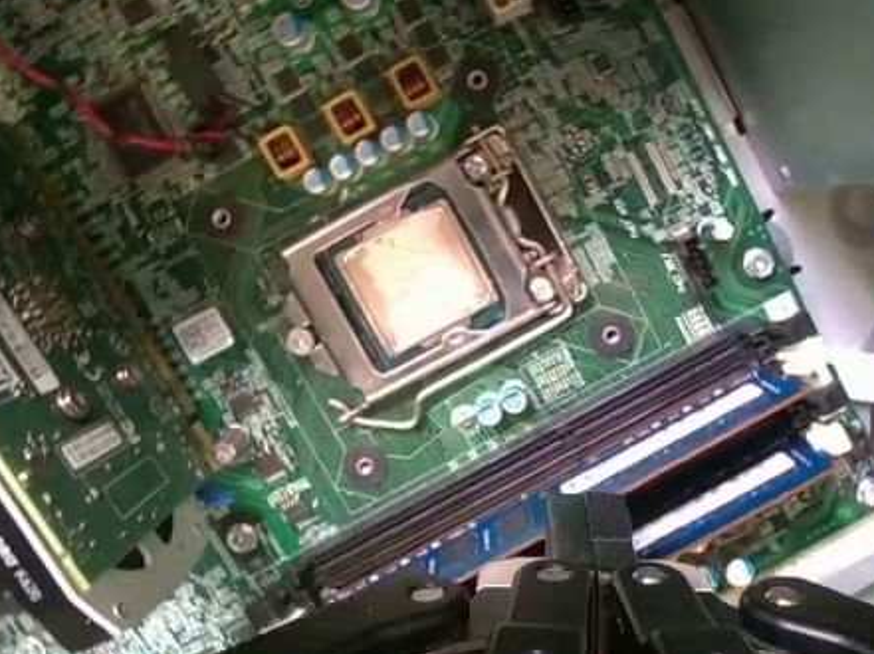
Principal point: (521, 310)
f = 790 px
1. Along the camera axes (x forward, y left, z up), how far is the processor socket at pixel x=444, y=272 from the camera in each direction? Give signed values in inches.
(7.9, 0.8, 0.4)
